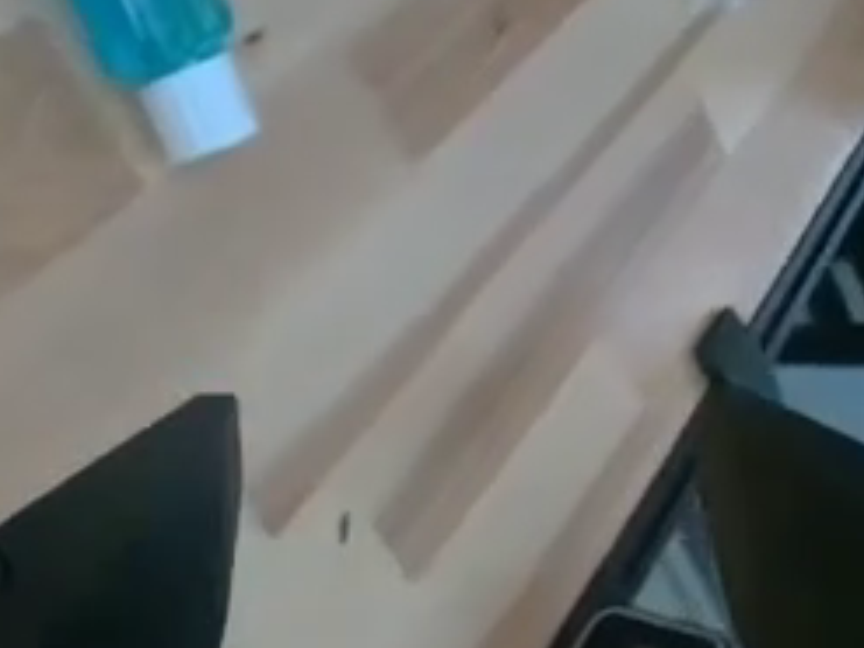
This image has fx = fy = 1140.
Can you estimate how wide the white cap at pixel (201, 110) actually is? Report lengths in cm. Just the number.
2.2

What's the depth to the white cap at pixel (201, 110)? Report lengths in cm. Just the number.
25.4

